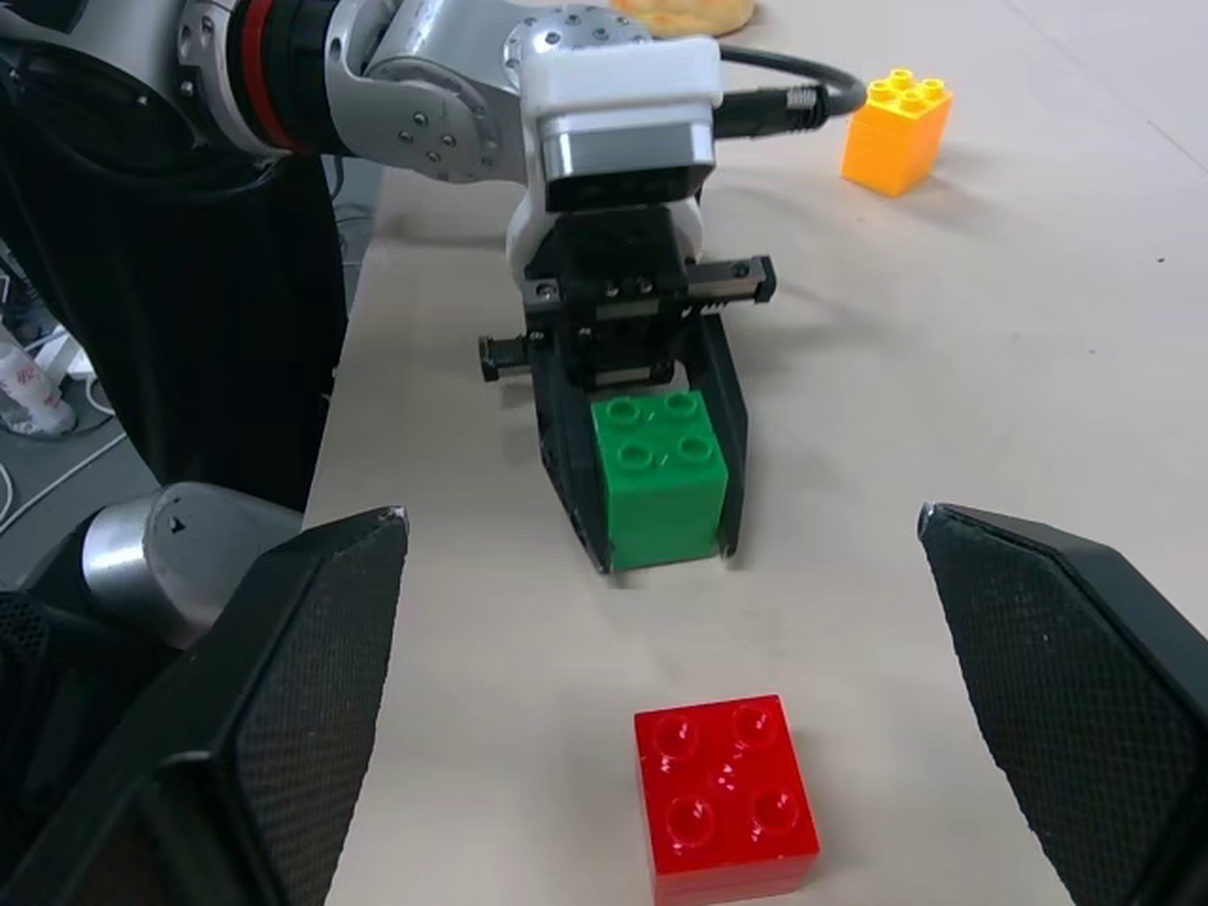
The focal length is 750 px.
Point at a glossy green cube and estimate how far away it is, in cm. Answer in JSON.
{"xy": [665, 470], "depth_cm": 18.9}
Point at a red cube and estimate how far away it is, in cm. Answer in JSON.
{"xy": [723, 788], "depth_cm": 14.3}
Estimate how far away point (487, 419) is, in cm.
25.3
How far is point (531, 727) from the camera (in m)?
0.185
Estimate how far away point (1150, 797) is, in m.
0.062
